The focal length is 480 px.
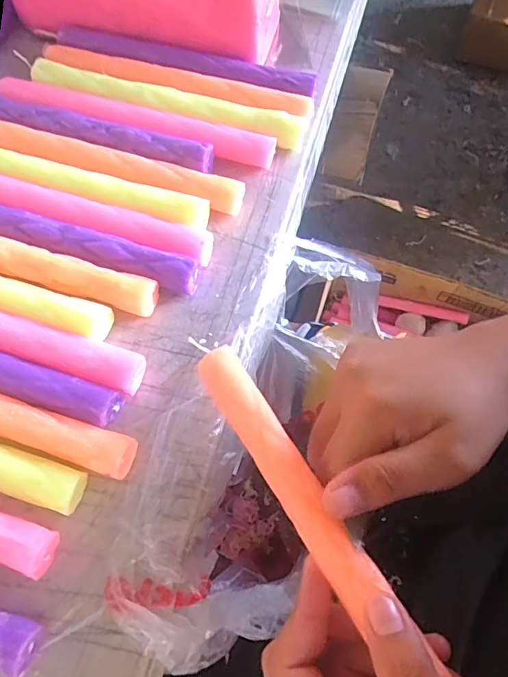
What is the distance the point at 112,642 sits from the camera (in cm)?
22.4

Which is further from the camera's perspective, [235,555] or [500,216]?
[500,216]

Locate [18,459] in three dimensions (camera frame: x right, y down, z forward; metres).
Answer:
(-0.115, 0.059, 0.236)

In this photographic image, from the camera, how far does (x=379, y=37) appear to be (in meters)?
1.450

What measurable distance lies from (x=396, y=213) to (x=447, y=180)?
0.186 metres

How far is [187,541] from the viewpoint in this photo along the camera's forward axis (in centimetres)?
24.6

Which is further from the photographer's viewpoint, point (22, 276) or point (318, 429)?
point (22, 276)

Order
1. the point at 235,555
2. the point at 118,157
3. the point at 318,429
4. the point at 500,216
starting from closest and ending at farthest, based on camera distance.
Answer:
the point at 318,429
the point at 118,157
the point at 235,555
the point at 500,216

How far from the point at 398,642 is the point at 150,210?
252 millimetres

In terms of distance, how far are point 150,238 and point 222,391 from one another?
110 millimetres

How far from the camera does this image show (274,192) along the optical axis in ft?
1.079

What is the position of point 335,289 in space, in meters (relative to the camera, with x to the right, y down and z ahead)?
(0.170, -0.103, 1.013)

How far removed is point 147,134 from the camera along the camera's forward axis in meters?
0.316

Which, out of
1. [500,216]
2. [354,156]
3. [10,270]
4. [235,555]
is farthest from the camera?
[500,216]

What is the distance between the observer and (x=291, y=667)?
0.182 meters

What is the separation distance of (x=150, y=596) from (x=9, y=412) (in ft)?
0.372

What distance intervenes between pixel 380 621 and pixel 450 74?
5.344 feet

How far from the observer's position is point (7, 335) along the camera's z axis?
0.260 metres

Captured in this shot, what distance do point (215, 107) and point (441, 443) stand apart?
262mm

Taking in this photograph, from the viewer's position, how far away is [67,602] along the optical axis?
229 millimetres

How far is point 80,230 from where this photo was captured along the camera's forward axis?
11.24 inches

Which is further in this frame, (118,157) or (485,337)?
(118,157)

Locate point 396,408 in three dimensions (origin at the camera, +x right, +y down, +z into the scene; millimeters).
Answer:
(61, 30, 209)
